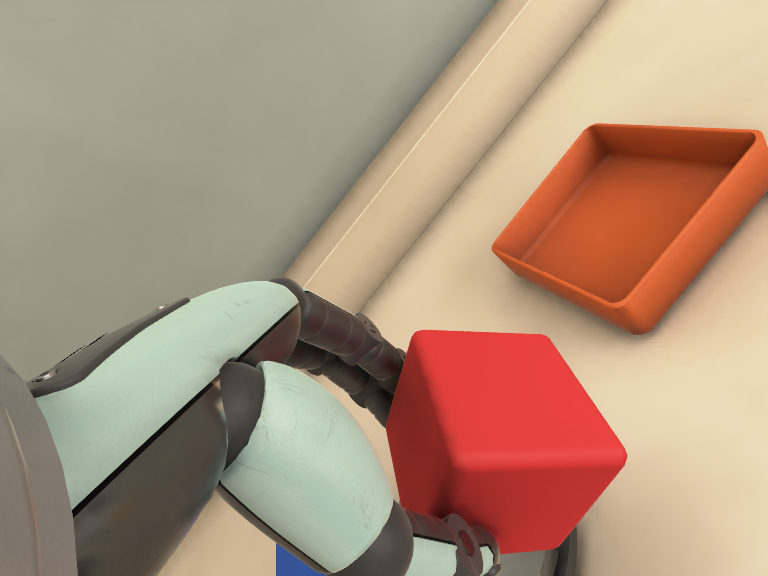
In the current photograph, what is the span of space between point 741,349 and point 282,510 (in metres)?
0.24

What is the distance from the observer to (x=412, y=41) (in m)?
0.48

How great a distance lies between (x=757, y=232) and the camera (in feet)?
0.79

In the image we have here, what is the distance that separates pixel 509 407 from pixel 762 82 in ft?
1.03

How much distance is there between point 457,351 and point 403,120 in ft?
1.38

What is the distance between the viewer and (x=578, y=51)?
0.46 metres

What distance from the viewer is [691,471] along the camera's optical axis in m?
0.21

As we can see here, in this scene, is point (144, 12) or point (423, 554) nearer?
point (423, 554)

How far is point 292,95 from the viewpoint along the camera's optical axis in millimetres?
451

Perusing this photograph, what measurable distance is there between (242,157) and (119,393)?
1.421 ft

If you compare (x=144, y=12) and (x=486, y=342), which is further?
(x=144, y=12)

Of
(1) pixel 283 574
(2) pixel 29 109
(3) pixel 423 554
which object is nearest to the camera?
(3) pixel 423 554

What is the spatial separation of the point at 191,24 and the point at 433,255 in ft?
0.99

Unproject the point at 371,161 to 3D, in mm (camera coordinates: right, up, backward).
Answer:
(-14, 142, -505)

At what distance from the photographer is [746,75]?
0.30 metres

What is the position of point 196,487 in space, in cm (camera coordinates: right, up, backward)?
(-2.6, -2.7, -6.2)

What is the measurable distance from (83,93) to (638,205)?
45.3cm

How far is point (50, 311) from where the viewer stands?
1.431ft

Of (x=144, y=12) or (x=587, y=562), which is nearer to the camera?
(x=587, y=562)

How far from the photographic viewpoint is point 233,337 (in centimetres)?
8.3

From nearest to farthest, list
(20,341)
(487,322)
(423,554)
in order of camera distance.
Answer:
(423,554) < (487,322) < (20,341)

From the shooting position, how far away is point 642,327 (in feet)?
0.81

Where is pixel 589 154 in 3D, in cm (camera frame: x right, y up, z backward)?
(15.5, 10.1, -33.9)
